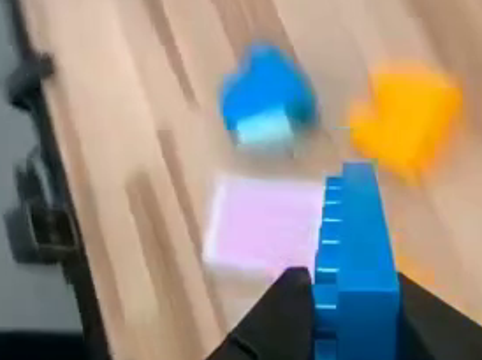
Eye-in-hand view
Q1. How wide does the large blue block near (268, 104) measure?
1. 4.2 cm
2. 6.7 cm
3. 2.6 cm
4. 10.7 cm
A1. 2

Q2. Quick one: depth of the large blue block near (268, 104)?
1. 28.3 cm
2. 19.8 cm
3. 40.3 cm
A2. 3

